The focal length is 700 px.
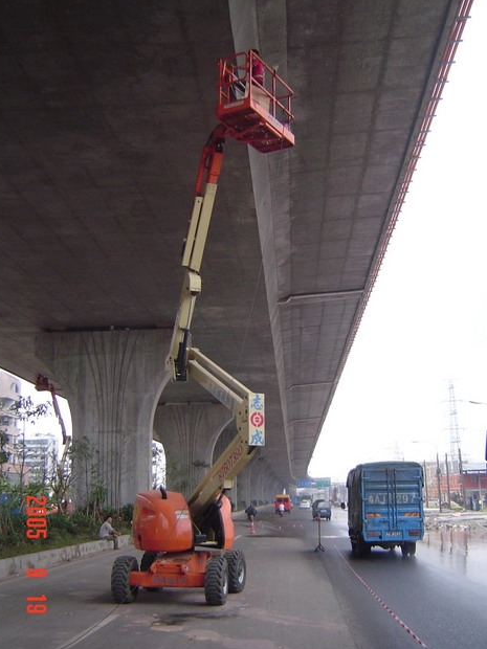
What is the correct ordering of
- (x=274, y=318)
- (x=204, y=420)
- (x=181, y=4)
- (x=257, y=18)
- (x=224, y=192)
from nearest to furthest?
1. (x=181, y=4)
2. (x=257, y=18)
3. (x=224, y=192)
4. (x=274, y=318)
5. (x=204, y=420)

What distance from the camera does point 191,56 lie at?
11838 mm

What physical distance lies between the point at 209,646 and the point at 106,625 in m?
1.95

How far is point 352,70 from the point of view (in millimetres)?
14313

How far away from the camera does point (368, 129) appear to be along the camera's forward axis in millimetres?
16521

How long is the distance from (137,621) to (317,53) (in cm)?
1065

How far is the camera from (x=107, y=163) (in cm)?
1533

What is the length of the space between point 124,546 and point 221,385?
15087 millimetres

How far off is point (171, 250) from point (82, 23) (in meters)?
9.95

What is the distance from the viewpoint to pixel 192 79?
12.4m

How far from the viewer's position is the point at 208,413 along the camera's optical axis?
5109cm

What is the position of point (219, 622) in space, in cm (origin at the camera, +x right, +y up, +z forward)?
(-33, -409, 967)

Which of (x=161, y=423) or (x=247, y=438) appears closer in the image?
(x=247, y=438)

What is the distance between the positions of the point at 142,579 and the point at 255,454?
2596mm

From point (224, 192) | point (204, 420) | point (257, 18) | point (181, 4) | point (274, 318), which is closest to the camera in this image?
point (181, 4)

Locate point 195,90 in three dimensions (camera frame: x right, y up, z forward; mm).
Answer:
(-873, 4241, 12730)

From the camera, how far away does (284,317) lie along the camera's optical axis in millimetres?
32209

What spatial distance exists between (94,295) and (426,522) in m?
28.1

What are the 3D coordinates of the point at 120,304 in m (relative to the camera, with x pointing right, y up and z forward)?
(-4.57, 0.76, 26.23)

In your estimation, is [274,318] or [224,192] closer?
[224,192]

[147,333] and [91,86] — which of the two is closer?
[91,86]

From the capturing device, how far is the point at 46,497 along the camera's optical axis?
21.2 meters

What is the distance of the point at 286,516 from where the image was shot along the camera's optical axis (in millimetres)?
70335
